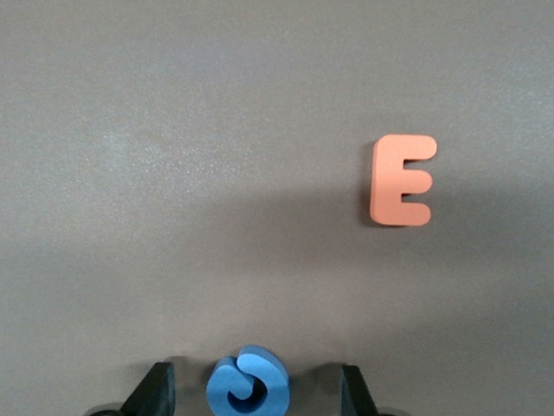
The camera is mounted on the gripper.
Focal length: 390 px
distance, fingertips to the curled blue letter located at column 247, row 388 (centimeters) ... 1.6
